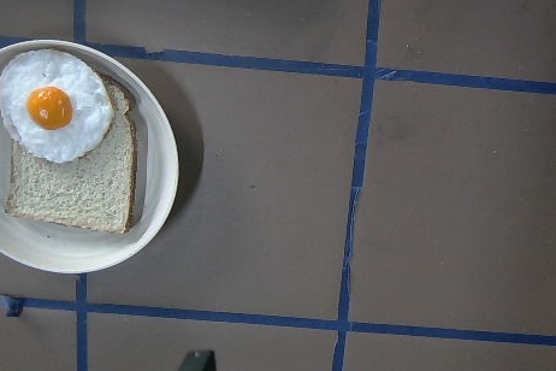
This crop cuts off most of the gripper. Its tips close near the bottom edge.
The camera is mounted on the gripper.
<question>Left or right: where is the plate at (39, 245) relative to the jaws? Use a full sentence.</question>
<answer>Aligning the TCP with the plate at (39, 245) requires a shift to the left.</answer>
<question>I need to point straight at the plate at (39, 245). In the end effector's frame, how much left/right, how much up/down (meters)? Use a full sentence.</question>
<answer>The sideways and vertical offset from the gripper's axis to the plate at (39, 245) is 0.284 m to the left and 0.058 m down.</answer>
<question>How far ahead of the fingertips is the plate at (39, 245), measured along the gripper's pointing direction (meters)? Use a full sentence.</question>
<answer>The plate at (39, 245) lies ahead of the gripper tips, along the gripper axis, by 0.335 m.</answer>
